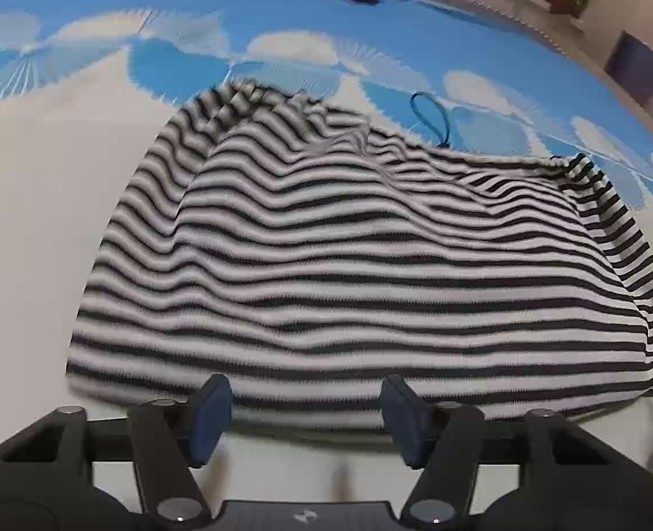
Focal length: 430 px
front-most of the spot at (93,244), the spot at (627,166):
the spot at (93,244)
distance between the spot at (365,132) and the spot at (545,242):
7 inches
farther of the spot at (284,290) and the spot at (652,193):
the spot at (652,193)
the spot at (545,242) camera depth:
12 inches
real distance the spot at (284,290) to the spot at (627,166):
32 inches
camera-to-spot at (556,22) distance:
52 inches
the spot at (365,132) observed depth:
14 inches
estimated 3D distance, the spot at (652,193) to the spot at (93,244):
35 inches
